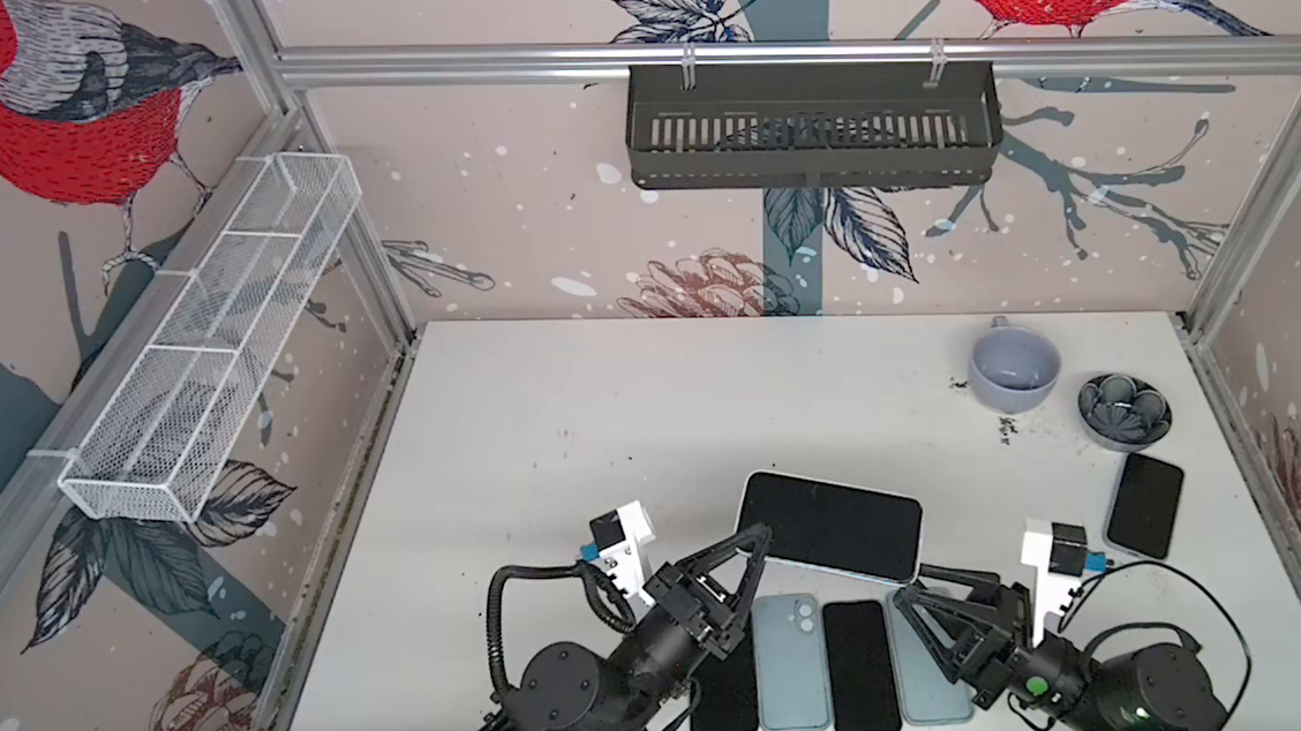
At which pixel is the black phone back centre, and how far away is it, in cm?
(864, 693), 88.4 cm
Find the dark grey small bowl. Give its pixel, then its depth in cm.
(1121, 411), 111.7 cm
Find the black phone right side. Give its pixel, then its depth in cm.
(1144, 517), 101.7 cm
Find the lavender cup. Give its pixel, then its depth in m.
(1014, 369), 1.146 m
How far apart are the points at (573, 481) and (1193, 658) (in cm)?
74.8
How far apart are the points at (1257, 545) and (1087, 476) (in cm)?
20.6
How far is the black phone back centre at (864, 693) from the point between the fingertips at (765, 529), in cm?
30.2
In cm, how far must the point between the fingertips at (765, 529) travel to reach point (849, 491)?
7.7
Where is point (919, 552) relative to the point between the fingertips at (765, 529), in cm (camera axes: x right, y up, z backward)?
12.3, -1.5, 2.0
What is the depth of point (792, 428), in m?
1.135
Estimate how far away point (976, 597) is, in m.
0.691
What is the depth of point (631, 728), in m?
0.627
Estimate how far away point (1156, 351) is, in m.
1.216
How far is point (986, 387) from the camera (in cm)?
108.5
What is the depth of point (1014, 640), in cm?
63.3
